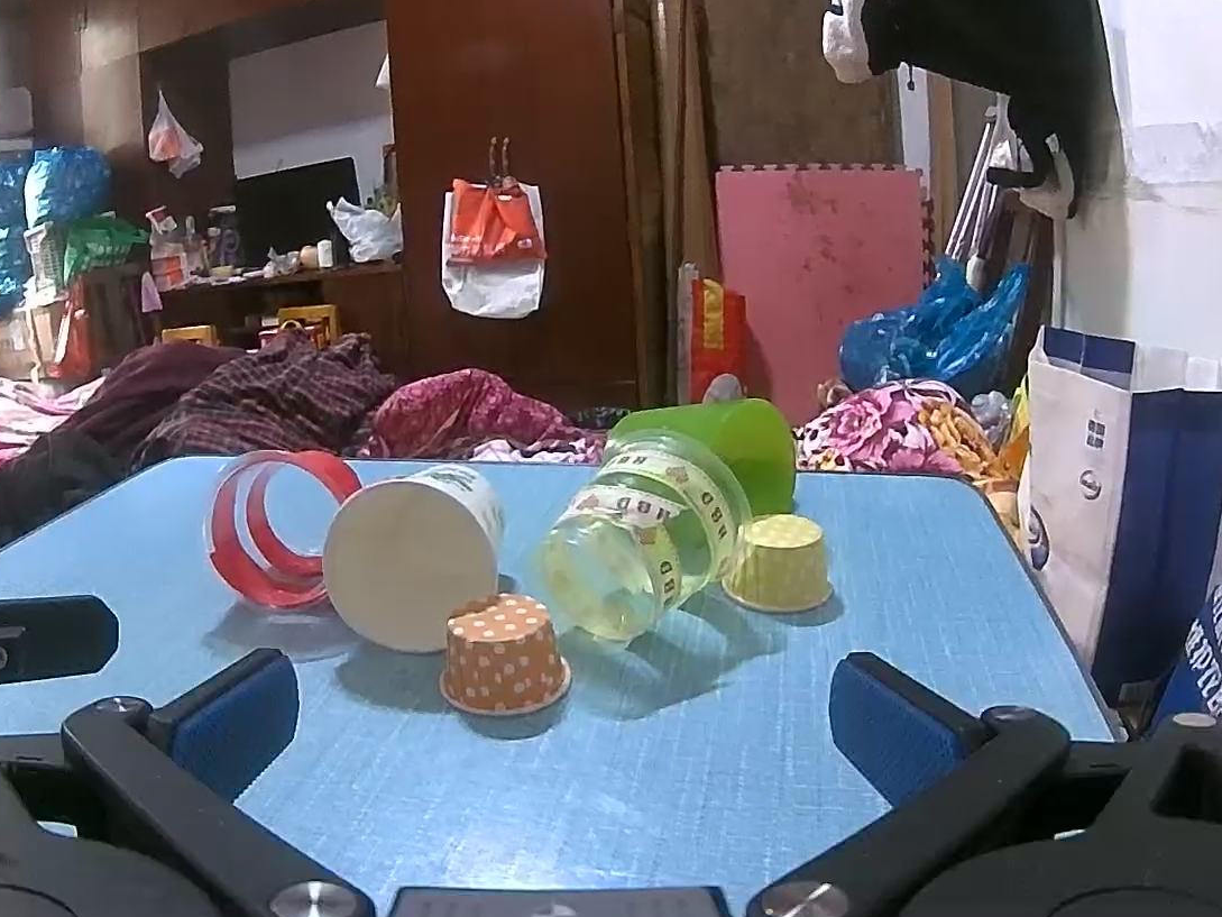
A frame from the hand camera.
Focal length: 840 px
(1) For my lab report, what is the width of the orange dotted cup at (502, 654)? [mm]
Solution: I'd estimate 42 millimeters.
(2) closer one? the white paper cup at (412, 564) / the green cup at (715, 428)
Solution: The white paper cup is nearer.
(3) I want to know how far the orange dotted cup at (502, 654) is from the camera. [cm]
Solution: Somewhere near 28.9 centimeters.
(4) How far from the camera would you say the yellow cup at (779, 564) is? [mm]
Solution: That's 345 millimeters.
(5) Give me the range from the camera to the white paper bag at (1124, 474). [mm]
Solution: It's 643 millimeters away.
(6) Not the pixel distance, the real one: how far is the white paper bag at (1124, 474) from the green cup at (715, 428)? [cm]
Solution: It's about 50.3 centimeters.
